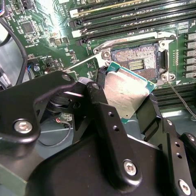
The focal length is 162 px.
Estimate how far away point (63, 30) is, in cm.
19.3
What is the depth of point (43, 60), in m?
0.216
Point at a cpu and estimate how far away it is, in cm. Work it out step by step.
Position in the image: (124, 88)
Edges: (105, 76), (140, 104)
Apparent span = √((140 - 105)² + (104 - 76)²) = 45 px
Actual span ≈ 4.3 cm
Distance from the camera = focal length × actual span / apparent span = 162 × 4.3 / 45 = 15.5 cm
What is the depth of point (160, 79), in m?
0.227
